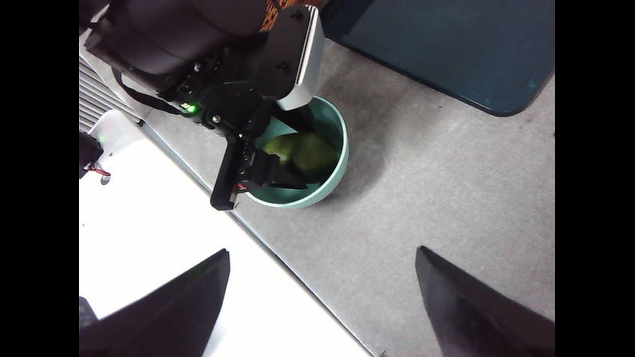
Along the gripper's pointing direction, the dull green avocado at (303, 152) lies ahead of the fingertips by 195 millimeters.
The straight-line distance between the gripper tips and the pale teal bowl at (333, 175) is 170 millimeters.
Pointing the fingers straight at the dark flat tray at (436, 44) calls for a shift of 122 millimeters right and 74 millimeters up.
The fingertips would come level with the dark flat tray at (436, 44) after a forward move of 287 millimeters.
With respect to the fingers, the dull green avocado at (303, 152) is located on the left.
